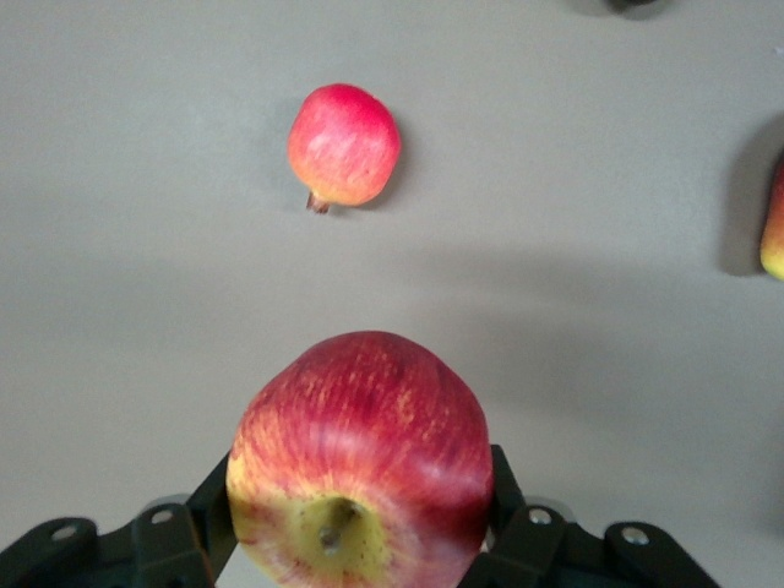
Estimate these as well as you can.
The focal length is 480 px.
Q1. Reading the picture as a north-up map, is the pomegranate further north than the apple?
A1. Yes.

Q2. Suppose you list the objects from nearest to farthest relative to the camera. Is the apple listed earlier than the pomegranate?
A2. Yes.

